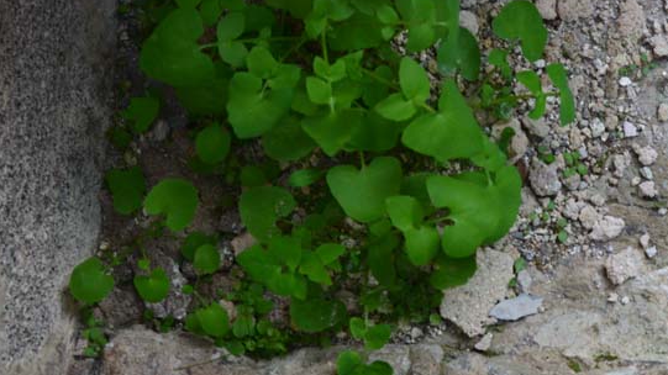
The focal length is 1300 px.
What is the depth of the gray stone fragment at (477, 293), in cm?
64.3
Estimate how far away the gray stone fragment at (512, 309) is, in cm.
64.1
